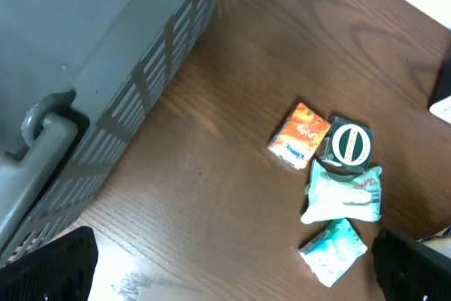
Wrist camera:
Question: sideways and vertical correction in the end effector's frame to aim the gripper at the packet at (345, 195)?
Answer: Right: 144 millimeters and down: 149 millimeters.

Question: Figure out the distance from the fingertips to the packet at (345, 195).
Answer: 308 millimeters.

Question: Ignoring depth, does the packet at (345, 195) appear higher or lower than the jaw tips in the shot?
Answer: Higher.

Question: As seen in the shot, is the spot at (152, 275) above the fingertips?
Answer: No.

